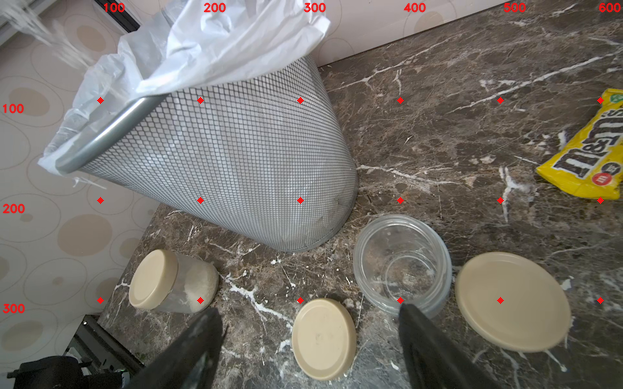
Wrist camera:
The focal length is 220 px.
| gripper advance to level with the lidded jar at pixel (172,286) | 17.2 centimetres |
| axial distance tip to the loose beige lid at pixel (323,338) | 10.3 centimetres |
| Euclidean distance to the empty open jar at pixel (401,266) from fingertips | 21.8 centimetres |
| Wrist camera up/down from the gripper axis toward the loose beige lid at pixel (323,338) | down |
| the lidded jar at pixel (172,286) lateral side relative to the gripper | left |
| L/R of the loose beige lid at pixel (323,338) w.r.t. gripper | right |
